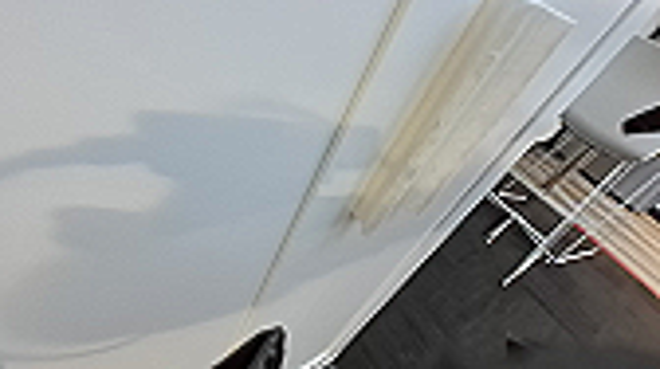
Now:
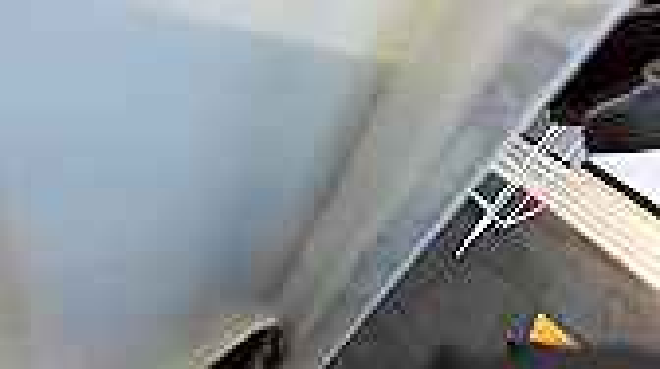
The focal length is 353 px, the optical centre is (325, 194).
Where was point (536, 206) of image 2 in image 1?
[592, 246]
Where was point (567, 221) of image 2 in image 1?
[626, 267]
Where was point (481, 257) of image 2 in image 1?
[529, 290]
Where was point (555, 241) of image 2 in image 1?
[610, 285]
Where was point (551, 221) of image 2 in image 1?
[608, 264]
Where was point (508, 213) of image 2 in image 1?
[562, 250]
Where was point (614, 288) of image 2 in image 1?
out of view
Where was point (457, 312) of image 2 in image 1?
[501, 338]
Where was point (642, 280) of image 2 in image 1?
out of view
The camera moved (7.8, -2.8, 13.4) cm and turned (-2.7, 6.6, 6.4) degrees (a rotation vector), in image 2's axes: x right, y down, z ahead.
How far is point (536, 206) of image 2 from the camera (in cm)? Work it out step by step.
Match in image 1: (592, 246)
Lens distortion: small
With the camera's turn undone = (592, 246) rotated by (2.7, -6.6, -6.4) degrees = (535, 200)
Disparity in y = 200 - 206 = -6 px, too small to triangulate
Depth by eye ≈ 225.5 cm
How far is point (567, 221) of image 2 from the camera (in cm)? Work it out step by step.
Match in image 1: (626, 267)
Lens distortion: small
With the camera's turn undone = (626, 267) rotated by (2.7, -6.6, -6.4) degrees = (565, 216)
Disparity in y = 216 - 221 = -5 px, too small to triangulate
Depth by eye ≈ 225.8 cm
